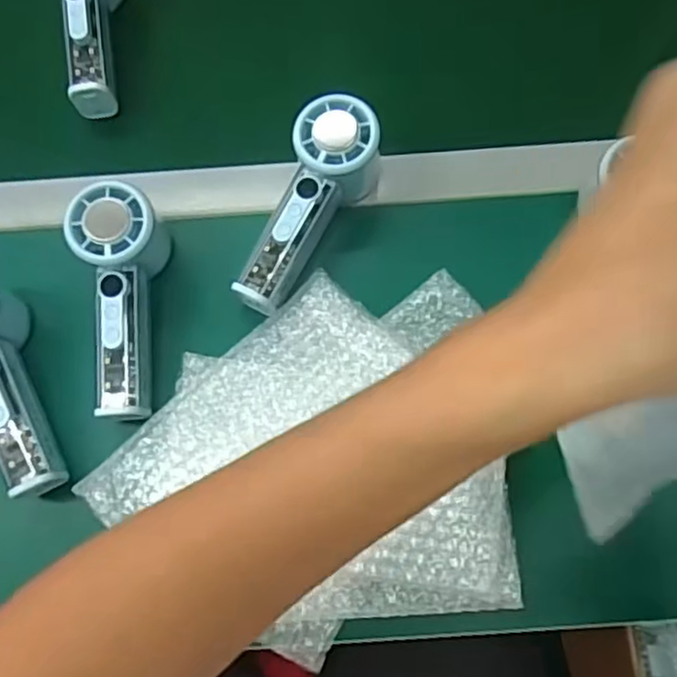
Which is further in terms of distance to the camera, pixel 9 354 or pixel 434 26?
pixel 434 26

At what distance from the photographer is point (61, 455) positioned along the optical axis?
43.9 centimetres

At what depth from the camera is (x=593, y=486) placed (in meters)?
0.312

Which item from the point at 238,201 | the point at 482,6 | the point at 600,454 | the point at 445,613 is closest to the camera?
the point at 600,454

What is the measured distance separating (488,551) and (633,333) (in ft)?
0.913

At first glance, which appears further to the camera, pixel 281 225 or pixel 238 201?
pixel 238 201

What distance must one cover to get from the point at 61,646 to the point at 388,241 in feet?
1.210

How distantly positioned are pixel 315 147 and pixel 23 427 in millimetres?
261

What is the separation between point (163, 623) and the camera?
205 mm

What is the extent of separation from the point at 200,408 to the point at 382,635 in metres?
0.181

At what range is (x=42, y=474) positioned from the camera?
0.409 m

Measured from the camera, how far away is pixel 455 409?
17.1 centimetres

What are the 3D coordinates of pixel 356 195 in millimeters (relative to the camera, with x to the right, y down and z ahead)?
(13, -106, 491)

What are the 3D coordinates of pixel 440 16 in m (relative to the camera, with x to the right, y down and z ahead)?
(0.127, -0.399, 0.819)

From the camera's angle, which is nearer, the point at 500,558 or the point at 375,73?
the point at 500,558

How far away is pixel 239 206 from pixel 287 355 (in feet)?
0.425

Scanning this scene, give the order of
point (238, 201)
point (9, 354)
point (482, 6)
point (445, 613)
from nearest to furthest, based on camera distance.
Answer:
point (445, 613) → point (9, 354) → point (238, 201) → point (482, 6)

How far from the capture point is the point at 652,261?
15.3cm

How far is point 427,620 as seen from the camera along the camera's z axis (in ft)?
1.324

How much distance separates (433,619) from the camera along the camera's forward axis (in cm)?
40.3

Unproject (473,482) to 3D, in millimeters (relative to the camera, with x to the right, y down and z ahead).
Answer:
(84, 90, 412)

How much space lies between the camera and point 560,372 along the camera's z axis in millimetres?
162

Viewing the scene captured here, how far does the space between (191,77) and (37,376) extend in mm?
490
